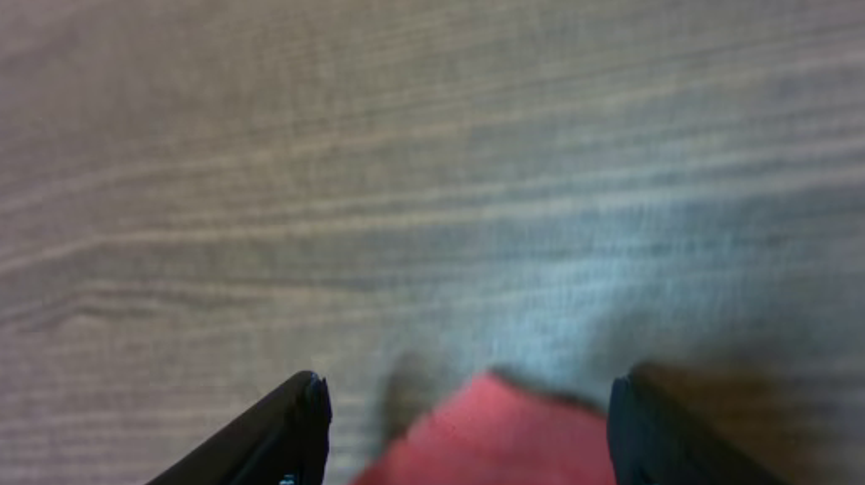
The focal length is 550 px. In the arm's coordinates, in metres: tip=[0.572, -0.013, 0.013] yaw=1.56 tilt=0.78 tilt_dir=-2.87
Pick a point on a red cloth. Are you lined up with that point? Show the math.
Red cloth: pixel (508, 448)
Where the gripper would land if lowered vertically: (489, 399)
Offset right in the picture: about 0.003 m
Offset up in the picture: about -0.009 m
Picture right, in the arm's axes = (cos(yaw), sin(yaw)) = (cos(1.56), sin(1.56)) = (0.011, 1.000)
Picture up, in the arm's axes = (-sin(yaw), cos(yaw)) = (-1.000, 0.011)
Move = offset right * picture right + offset up * picture up = 0.003 * (0.011, 1.000) + (-0.009) * (-1.000, 0.011) = (0.009, 0.003) m
New position = tip + move = (0.572, -0.013) + (0.009, 0.003) = (0.581, -0.010) m
Distance to move = sqrt(0.009^2 + 0.003^2) = 0.009 m
Lined up (within 0.02 m)? 0.009 < 0.02, so yes
